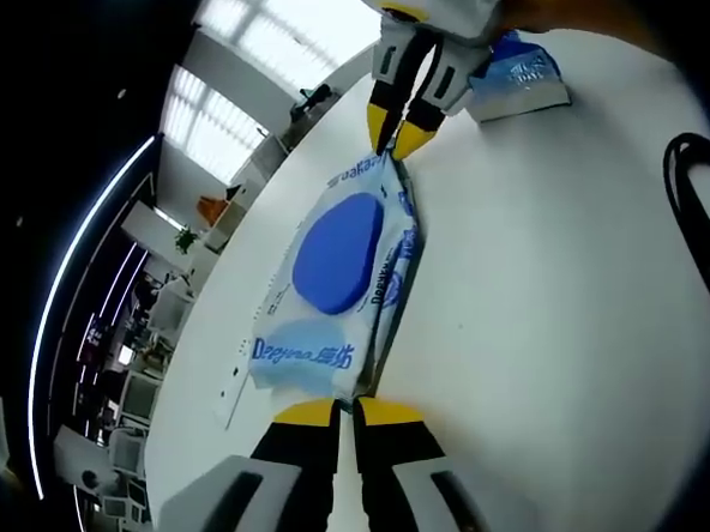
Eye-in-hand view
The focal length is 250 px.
Answer this for the image: the spot at (142, 259) closer to the camera than the spot at (393, 197)?
A. Yes B. No
Answer: B.
Quick sanity check: the white table at (549, 312) more than 5.8 cm out from the camera?
A. Yes B. No
Answer: A.
Estimate the real-world distance between the white table at (549, 312) and the spot at (549, 321).
Answer: 0.4 cm
The spot at (284, 141) is how far from the camera?
A. 48.9 cm B. 233.2 cm C. 106.8 cm
Answer: B.
Checking: how far is the spot at (220, 82) from the spot at (492, 388)?
A. 669.3 cm B. 1241.9 cm C. 360.7 cm D. 194.4 cm
Answer: C.
Is the spot at (452, 354) at less than 6 cm from the camera?
A. No B. Yes
Answer: A.
